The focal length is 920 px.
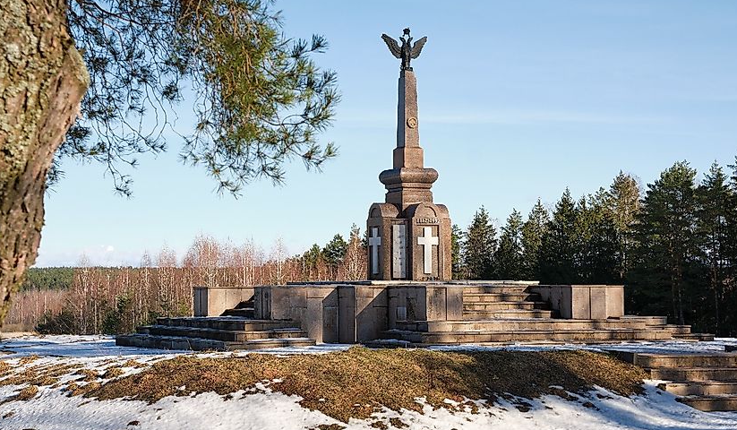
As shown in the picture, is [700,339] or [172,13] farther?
[700,339]

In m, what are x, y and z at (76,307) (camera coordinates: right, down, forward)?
(-19.74, 6.27, 62.28)

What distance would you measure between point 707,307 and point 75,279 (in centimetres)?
5636

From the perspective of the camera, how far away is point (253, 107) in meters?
6.52

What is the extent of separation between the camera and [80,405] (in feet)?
35.2

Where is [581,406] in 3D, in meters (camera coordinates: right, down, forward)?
(2.76, 2.48, 11.94)

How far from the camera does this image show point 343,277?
61717mm

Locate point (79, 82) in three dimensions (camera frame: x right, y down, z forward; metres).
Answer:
(-0.93, -0.42, 2.96)

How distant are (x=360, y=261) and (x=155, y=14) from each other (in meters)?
52.0

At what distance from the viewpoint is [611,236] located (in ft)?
140

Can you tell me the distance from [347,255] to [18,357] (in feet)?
156

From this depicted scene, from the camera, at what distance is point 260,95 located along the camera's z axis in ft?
21.6

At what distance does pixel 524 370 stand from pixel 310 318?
5825 millimetres

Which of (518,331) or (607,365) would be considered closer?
(607,365)

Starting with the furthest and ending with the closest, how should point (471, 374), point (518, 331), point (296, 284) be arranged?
point (296, 284)
point (518, 331)
point (471, 374)

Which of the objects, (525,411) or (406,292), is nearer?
(525,411)

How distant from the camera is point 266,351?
566 inches

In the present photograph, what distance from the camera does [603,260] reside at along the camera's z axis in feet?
137

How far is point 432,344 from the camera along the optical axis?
16093 millimetres

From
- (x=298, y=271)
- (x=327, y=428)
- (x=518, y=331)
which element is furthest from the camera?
(x=298, y=271)

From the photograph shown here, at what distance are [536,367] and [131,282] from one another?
67558mm

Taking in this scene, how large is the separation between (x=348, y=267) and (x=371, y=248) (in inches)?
1478

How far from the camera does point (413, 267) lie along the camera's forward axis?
21.3m
